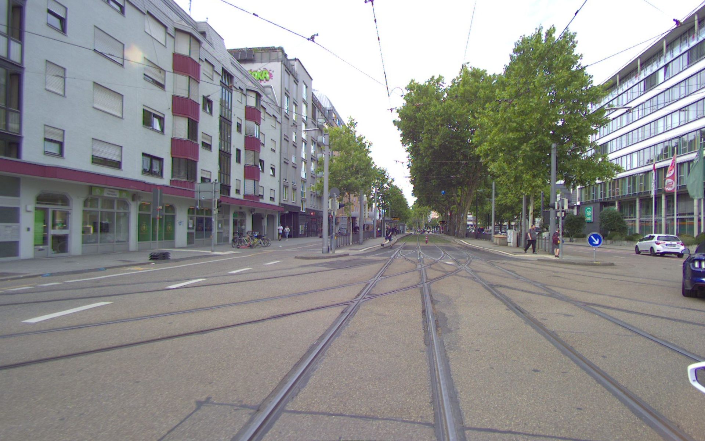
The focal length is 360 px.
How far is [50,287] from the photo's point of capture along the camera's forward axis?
7716 mm

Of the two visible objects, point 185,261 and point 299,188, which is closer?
point 185,261

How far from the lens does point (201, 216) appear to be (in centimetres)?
2882

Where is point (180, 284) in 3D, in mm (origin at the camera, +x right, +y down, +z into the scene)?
(-4072, 1387, 8439)

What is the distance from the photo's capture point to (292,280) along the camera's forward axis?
9.39 m

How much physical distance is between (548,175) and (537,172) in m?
0.80

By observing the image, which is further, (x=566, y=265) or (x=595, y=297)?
(x=566, y=265)

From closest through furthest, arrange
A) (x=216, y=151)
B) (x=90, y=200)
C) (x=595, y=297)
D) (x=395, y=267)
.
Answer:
(x=595, y=297)
(x=395, y=267)
(x=90, y=200)
(x=216, y=151)

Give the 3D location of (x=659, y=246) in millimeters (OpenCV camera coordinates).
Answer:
(20054, 1486, 23811)

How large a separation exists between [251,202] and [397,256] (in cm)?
2077

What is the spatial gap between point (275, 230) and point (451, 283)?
36.2 meters

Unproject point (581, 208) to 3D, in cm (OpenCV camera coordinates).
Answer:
(4249, -269, 6779)

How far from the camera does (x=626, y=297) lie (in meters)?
7.77

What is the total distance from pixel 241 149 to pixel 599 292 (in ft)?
105

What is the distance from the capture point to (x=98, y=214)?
2111 cm

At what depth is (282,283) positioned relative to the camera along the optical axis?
8999mm

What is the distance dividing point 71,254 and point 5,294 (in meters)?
10.5

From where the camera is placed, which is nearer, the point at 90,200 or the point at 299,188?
the point at 90,200

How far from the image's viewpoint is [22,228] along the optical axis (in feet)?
50.0

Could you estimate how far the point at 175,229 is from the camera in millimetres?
25069

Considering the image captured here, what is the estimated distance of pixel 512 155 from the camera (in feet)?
83.4

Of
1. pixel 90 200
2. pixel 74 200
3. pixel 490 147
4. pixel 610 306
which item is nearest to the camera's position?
pixel 610 306

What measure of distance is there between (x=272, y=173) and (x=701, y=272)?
39434 millimetres
